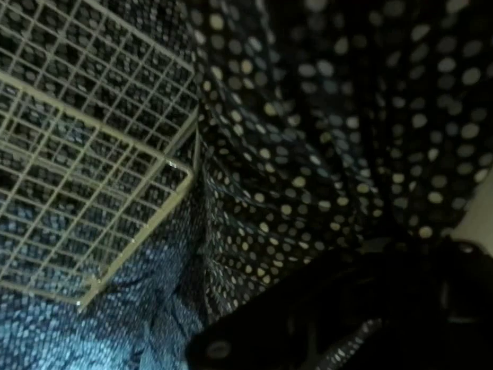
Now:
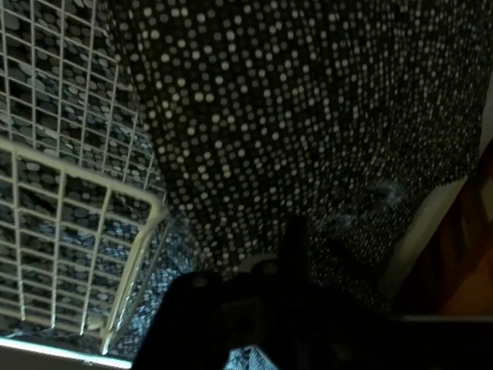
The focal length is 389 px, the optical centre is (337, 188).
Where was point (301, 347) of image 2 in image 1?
on the gripper
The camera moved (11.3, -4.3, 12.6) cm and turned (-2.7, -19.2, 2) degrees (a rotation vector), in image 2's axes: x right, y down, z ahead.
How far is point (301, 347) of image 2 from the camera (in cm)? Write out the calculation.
Match in image 1: it moves with the camera, so can't triangulate
Depth: about 9.7 cm
